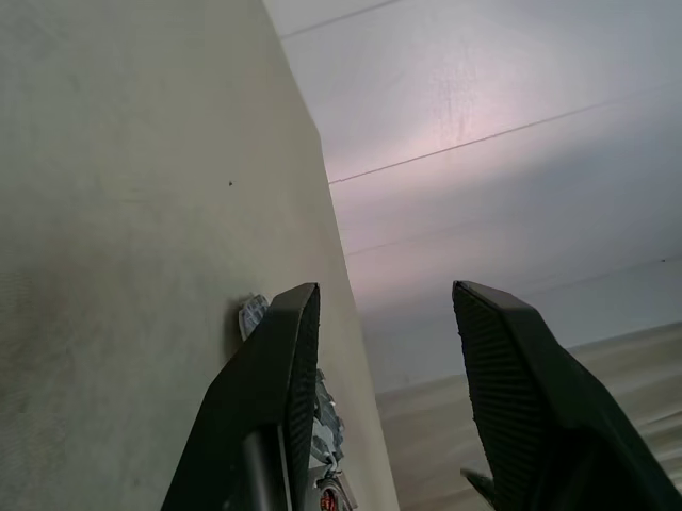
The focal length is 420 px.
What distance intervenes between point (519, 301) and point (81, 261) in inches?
4.43

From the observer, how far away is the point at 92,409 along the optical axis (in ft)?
0.34

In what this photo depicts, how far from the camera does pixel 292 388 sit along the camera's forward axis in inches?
2.65

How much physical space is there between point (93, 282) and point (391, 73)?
78.9 cm

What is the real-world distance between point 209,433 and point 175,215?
0.434 ft

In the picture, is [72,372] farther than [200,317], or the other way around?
[200,317]

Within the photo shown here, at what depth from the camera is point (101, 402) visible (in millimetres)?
106

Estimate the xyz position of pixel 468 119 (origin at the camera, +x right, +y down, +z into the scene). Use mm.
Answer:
(268, -300, 884)

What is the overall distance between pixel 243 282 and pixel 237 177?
80 millimetres

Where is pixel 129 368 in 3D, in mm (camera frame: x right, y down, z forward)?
(-62, 32, 120)

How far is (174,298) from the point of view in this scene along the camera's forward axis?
157 mm

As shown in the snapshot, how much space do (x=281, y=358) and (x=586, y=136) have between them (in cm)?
107.3

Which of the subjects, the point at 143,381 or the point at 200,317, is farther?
the point at 200,317

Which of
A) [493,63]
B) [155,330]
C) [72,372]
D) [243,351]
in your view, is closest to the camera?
[243,351]

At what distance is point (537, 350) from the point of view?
69 mm

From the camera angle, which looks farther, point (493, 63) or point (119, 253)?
point (493, 63)

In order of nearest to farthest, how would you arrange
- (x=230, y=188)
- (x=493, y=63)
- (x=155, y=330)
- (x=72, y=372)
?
(x=72, y=372) → (x=155, y=330) → (x=230, y=188) → (x=493, y=63)

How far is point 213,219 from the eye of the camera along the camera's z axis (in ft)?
0.71

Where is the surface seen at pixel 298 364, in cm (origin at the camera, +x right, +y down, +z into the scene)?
(-0.8, 1.9, 7.4)

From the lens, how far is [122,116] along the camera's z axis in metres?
0.16

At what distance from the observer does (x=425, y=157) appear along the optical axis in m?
0.94

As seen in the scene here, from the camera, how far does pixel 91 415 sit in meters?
0.10
